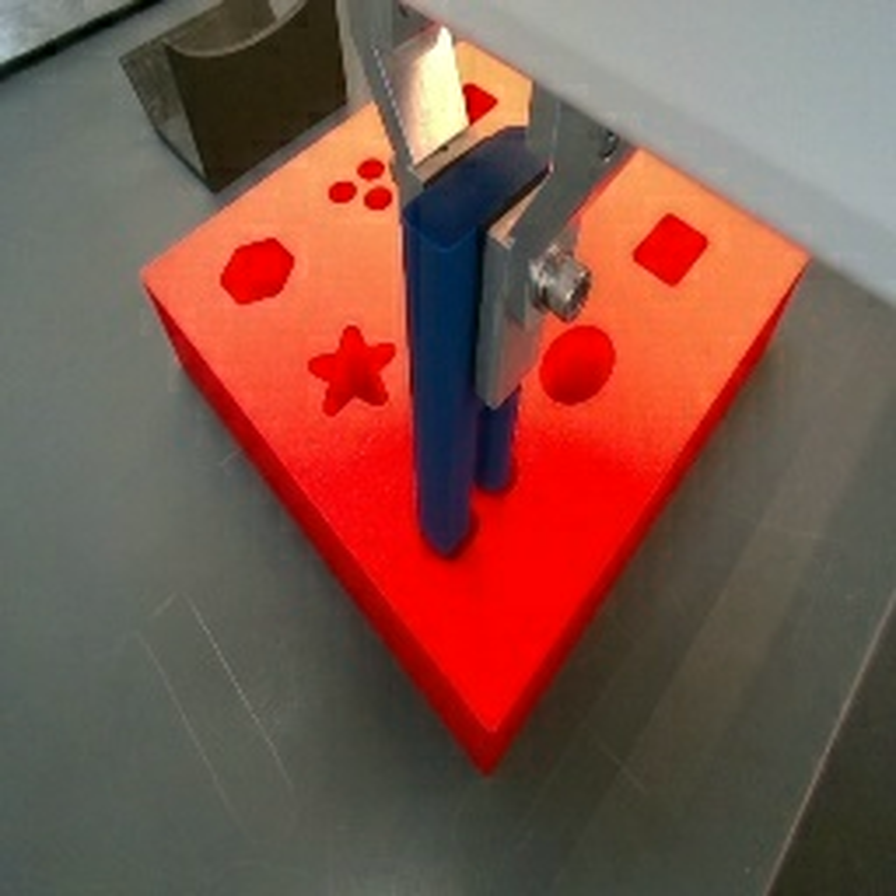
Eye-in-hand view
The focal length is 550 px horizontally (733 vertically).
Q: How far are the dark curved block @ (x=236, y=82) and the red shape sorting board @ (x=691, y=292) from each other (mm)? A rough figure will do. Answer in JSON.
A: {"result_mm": 289}
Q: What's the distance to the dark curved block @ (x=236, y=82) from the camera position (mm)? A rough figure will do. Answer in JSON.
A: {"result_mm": 346}
